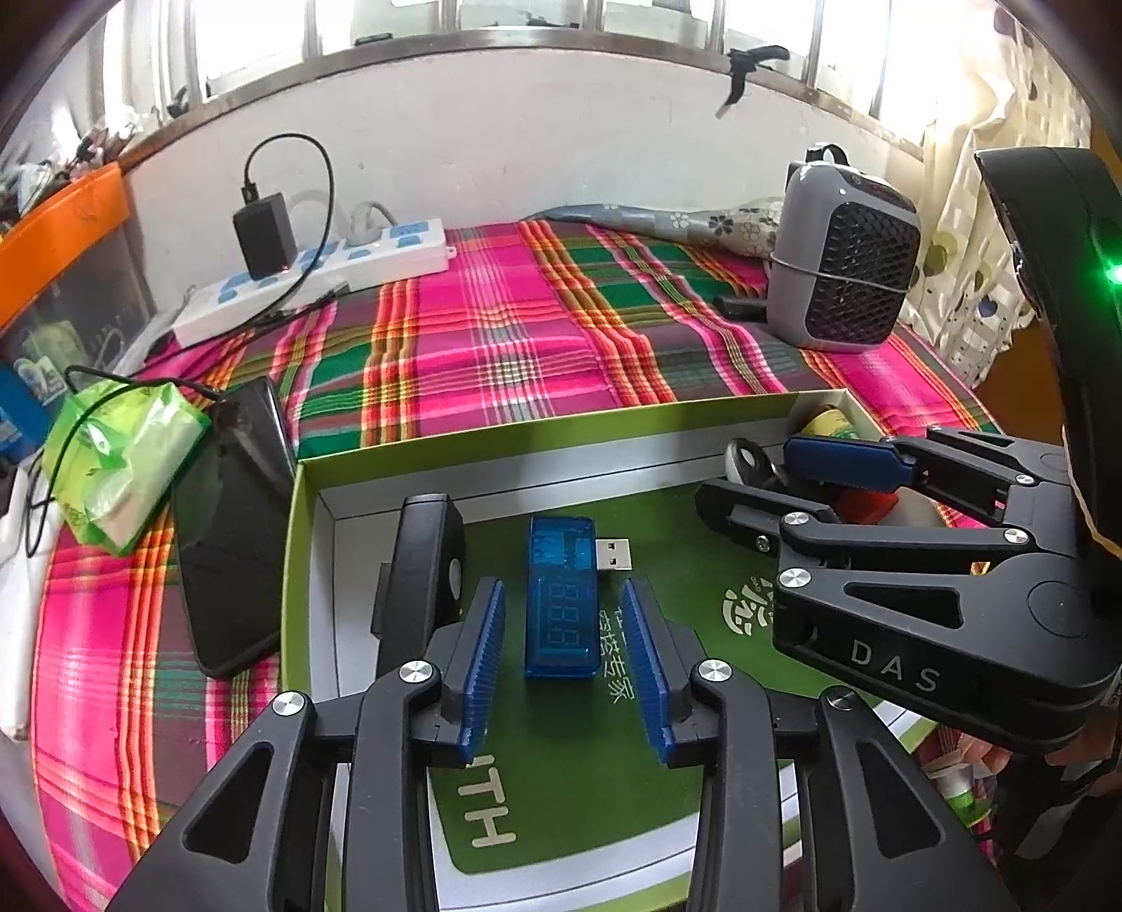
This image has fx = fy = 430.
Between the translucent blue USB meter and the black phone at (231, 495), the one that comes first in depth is the translucent blue USB meter.
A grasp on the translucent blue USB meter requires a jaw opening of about 0.021 m.
